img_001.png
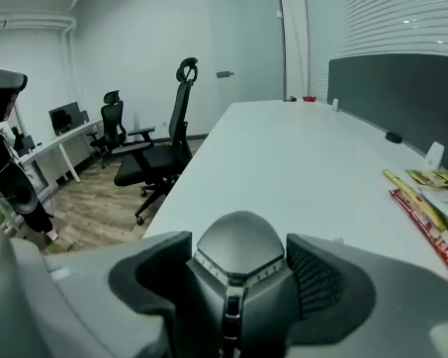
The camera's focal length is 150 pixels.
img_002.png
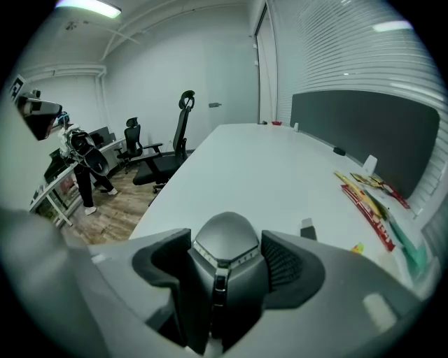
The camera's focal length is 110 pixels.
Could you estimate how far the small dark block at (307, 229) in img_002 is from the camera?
Approximately 10 centimeters

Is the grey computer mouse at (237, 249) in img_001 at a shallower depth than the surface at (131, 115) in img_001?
Yes

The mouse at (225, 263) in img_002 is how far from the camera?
Approximately 6 centimeters

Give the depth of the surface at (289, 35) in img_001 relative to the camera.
Approximately 128 centimeters

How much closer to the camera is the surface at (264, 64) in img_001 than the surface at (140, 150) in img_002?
60 centimeters

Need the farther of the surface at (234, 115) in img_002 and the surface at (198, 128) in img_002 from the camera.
The surface at (198, 128) in img_002

